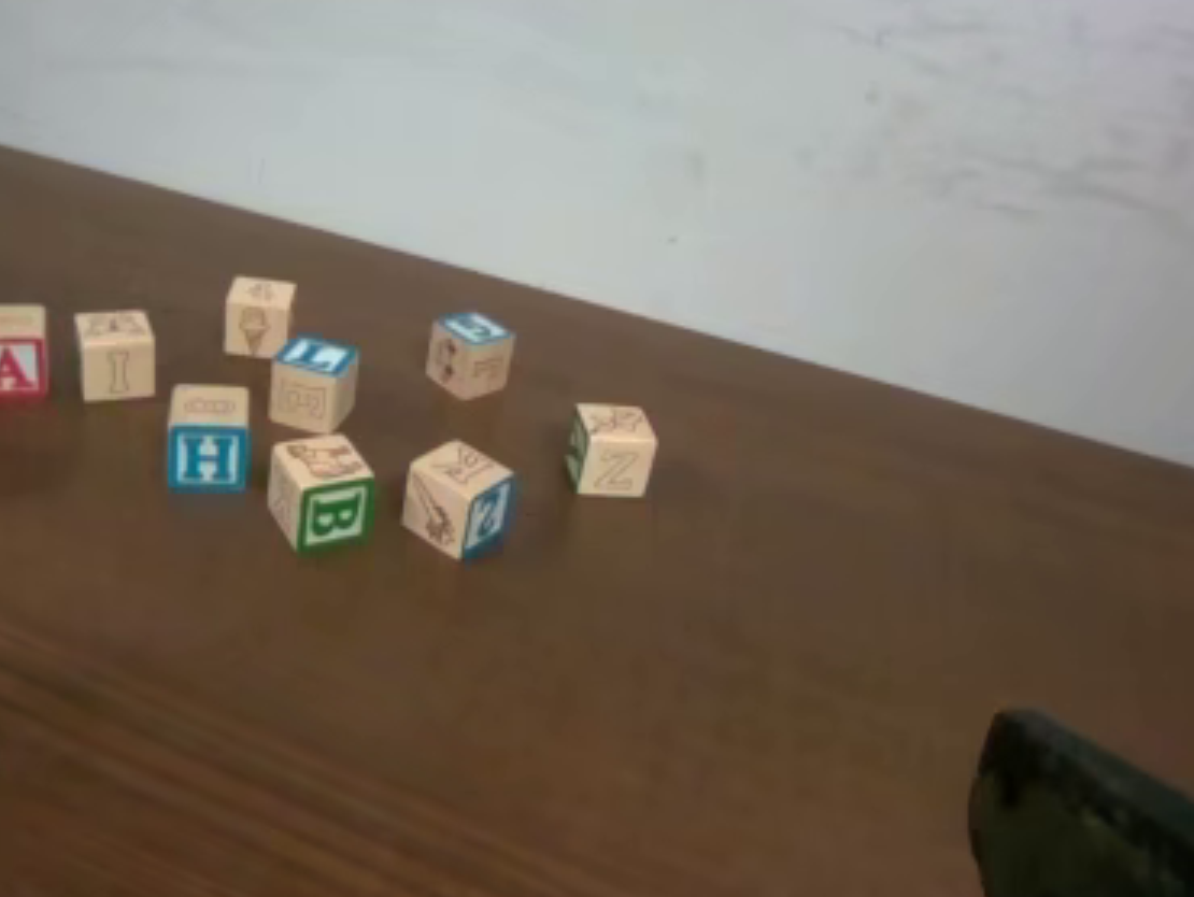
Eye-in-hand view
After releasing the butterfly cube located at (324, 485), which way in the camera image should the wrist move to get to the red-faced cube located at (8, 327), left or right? left
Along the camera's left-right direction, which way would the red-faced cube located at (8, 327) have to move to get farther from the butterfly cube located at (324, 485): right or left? left
